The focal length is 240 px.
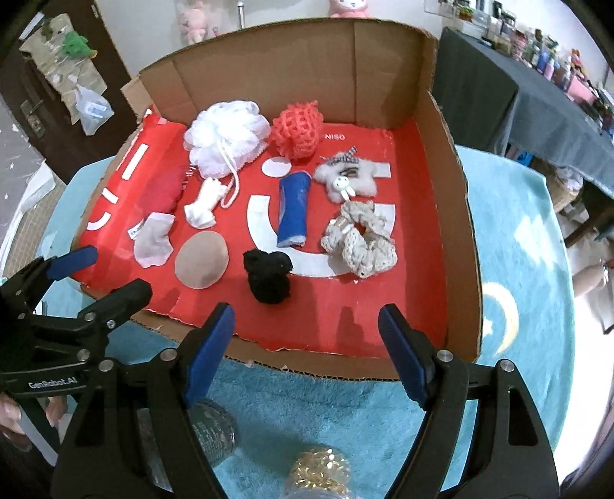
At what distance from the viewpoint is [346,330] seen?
0.535ft

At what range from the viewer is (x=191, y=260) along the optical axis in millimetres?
196

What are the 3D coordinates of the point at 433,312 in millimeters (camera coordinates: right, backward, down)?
(92, -147, 48)

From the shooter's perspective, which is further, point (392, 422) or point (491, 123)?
point (491, 123)

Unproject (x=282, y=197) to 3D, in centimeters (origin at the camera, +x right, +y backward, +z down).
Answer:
(-2.1, -21.0, -4.2)

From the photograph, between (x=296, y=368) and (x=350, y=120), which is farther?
(x=350, y=120)

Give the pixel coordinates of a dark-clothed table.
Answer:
(499, 96)

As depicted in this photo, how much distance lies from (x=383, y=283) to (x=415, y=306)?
0.102ft

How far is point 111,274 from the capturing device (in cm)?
20.2

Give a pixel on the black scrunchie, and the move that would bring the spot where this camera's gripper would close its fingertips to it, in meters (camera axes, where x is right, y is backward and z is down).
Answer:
[268, 276], offset (-0.026, -0.028, -0.015)

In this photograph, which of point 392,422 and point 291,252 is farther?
point 291,252

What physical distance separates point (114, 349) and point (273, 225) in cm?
22.5

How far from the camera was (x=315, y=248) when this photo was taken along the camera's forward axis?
197 mm

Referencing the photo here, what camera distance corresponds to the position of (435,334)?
0.137m

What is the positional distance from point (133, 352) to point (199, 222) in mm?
152

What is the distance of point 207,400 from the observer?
151 mm

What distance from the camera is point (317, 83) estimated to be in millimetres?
219

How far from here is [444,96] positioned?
29.65 inches

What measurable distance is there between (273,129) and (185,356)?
8.37 inches
